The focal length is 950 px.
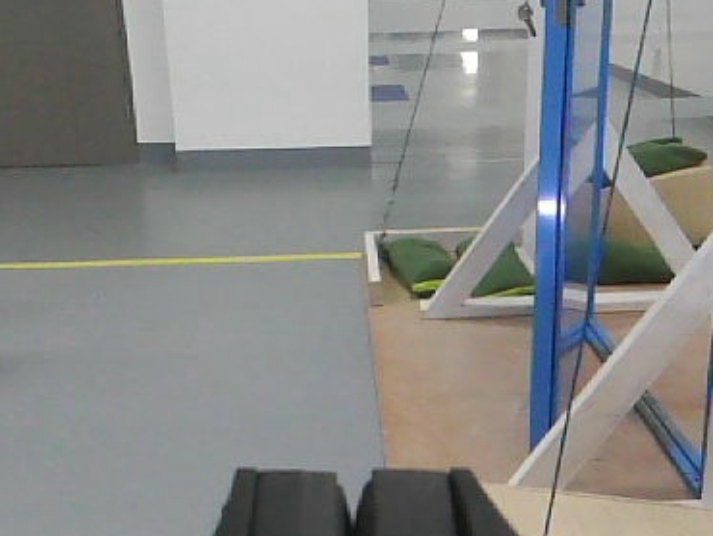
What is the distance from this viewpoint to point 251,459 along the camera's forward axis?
6.817 feet

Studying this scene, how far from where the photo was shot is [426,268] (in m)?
2.98

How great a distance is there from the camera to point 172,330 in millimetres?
2834

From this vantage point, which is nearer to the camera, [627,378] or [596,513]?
[596,513]

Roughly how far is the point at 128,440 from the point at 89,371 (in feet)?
1.46

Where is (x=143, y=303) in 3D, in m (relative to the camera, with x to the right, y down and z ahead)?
(-0.687, 0.115, 3.059)

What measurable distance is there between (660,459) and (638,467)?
0.06m

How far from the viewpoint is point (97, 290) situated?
3195 mm

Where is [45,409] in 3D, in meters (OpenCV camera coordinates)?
(-0.771, 0.352, 2.353)

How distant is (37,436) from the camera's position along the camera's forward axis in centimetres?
221.2

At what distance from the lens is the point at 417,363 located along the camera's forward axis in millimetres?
2514

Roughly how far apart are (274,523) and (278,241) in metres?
3.61

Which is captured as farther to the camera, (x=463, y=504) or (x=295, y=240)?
(x=295, y=240)

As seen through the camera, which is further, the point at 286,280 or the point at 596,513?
the point at 286,280

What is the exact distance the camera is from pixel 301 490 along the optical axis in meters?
0.10

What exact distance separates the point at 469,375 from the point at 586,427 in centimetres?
74.5

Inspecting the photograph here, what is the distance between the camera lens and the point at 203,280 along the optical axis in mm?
3269

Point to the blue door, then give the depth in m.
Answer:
[555, 203], 1.691 m
